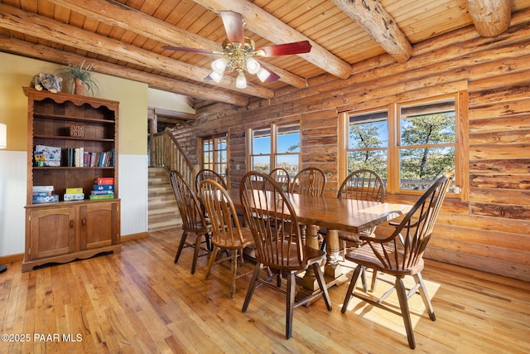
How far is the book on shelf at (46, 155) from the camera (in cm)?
314.3
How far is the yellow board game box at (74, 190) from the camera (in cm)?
329.1
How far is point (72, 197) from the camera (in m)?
3.260
